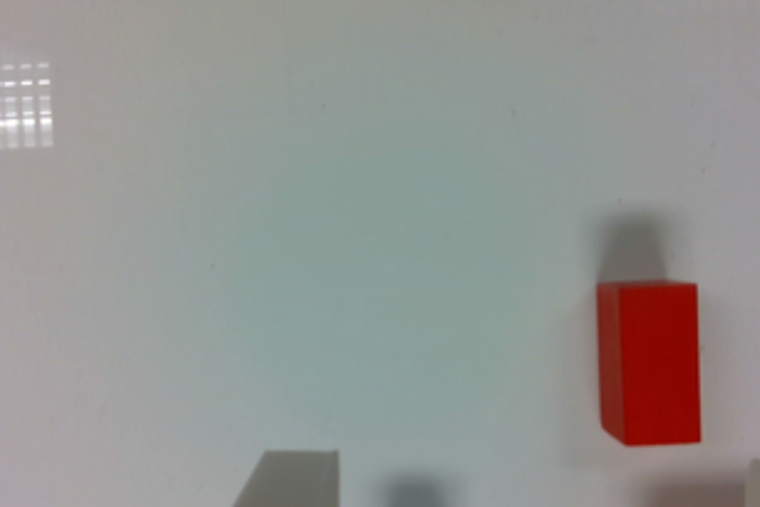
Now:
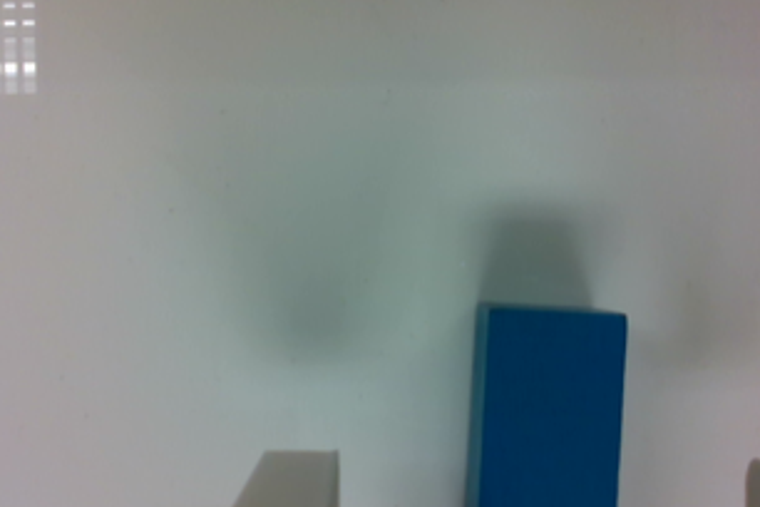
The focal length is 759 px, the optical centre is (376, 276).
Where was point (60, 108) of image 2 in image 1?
[134, 431]
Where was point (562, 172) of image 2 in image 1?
[431, 461]
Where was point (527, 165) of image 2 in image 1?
[411, 457]
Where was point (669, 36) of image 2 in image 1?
[492, 380]
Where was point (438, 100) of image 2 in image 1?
[357, 420]
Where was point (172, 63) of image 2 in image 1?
[199, 403]
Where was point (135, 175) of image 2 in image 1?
[179, 468]
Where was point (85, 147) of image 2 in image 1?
[149, 453]
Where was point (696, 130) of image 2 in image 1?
[509, 435]
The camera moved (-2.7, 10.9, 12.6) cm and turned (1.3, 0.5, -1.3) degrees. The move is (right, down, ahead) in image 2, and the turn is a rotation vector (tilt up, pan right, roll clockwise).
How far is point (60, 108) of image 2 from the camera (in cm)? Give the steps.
Same point in image 1: (134, 431)
Lens distortion: small
Corrected for the turn = (134, 431) rotated by (-1.3, -0.5, 1.3) degrees = (122, 444)
Parallax in y = 444 - 108 = 336 px
Pixels from centre = 444 - 276 = 168 px
Depth = (focal length * move down - pixels from centre * move ahead) / parallax = (759 * 10.9 - 168 * 12.6) / 336 = (8273.1 - 2116.8) / 336 = 6156.3 / 336 = 18.3 cm
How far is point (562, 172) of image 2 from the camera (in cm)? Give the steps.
Same point in image 1: (431, 461)
Lens distortion: small
Corrected for the turn = (431, 461) rotated by (-1.3, -0.5, 1.3) degrees = (420, 480)
Parallax in y = 480 - 172 = 308 px
Pixels from centre = 480 - 276 = 204 px
Depth = (focal length * move down - pixels from centre * move ahead) / parallax = (759 * 10.9 - 204 * 12.6) / 308 = (8273.1 - 2570.4) / 308 = 5702.7 / 308 = 18.5 cm
